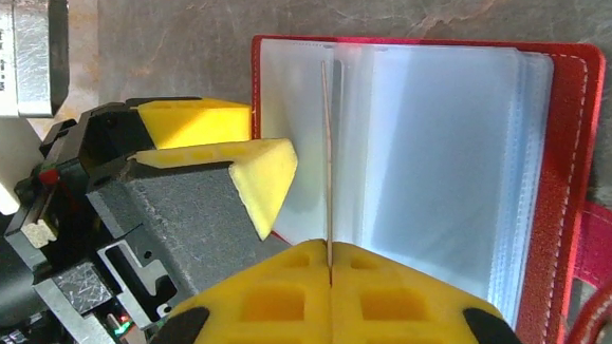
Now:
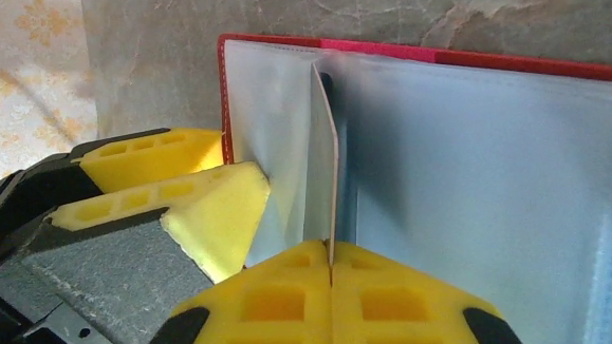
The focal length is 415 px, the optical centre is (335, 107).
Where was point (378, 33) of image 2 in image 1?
[378, 31]
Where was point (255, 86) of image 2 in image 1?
[283, 66]
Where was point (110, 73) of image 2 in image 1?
[123, 64]
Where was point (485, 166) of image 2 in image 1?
[438, 108]
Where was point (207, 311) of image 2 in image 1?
on the gripper
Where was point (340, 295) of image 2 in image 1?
on the gripper
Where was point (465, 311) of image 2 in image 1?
on the gripper
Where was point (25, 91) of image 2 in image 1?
hidden
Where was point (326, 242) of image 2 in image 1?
on the gripper
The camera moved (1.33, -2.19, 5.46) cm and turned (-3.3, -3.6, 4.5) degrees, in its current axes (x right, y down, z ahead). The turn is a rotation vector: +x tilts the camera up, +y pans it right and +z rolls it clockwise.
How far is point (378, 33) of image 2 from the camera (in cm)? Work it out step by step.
In image 1: (378, 31)
Lens distortion: small
Corrected for the turn = (378, 31) rotated by (3.3, 3.6, -4.5) degrees = (398, 1)
Parallax in y = 1 - 33 = -32 px
Pixels from centre = 1 - 107 = -106 px
Depth = (focal length * move down - pixels from centre * move ahead) / parallax = (415 * (-2.19) - (-106) * 5.46) / (-32) = (-908.85 - (-578.76)) / (-32) = -330.09 / (-32) = 10.3 cm
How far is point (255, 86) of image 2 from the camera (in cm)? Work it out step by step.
In image 1: (283, 66)
Lens distortion: small
Corrected for the turn = (283, 66) rotated by (3.3, 3.6, -4.5) degrees = (305, 45)
Parallax in x = 305 - 255 = 50 px
Pixels from centre = 305 - 335 = -30 px
Depth = (focal length * move right - pixels from centre * move ahead) / parallax = (415 * 1.33 - (-30) * 5.46) / 50 = (551.95 - (-163.8)) / 50 = 715.75 / 50 = 14.3 cm
